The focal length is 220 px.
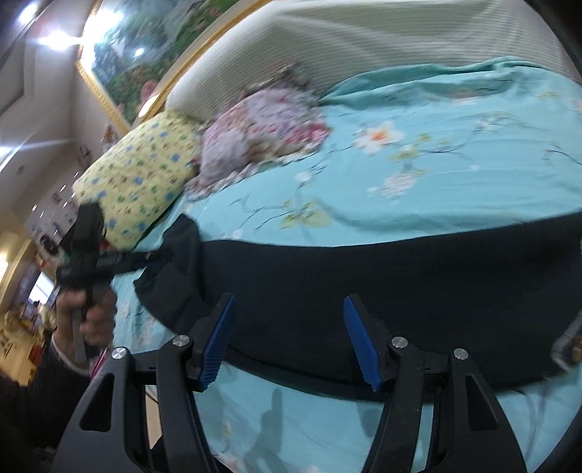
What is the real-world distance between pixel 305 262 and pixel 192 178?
622 mm

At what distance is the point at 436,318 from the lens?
134 millimetres

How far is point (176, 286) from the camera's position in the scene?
355 mm

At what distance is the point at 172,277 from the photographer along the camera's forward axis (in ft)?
1.243

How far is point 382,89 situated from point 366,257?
428 millimetres

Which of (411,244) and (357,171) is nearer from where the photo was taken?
(411,244)

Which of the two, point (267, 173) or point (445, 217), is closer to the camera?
point (445, 217)

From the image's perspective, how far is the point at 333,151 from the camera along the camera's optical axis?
412 millimetres

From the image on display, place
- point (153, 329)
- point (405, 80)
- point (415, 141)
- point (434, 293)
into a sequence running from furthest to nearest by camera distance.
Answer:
point (405, 80) > point (153, 329) > point (415, 141) > point (434, 293)

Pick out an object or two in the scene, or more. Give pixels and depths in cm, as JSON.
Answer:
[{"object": "sheet", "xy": [436, 181], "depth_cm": 22.7}, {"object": "pants", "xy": [363, 284], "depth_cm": 18.9}]

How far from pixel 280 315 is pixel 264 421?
108mm

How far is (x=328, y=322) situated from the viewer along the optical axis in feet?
0.610

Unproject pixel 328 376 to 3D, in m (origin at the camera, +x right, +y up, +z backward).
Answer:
(0.031, -0.108, -0.154)

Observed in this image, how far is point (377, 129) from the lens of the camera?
38.3 centimetres

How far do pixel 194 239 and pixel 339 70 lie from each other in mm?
521

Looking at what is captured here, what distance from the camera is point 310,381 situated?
0.529 feet

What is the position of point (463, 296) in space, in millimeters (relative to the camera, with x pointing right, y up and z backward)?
(132, -42, -129)

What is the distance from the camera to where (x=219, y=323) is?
0.290ft
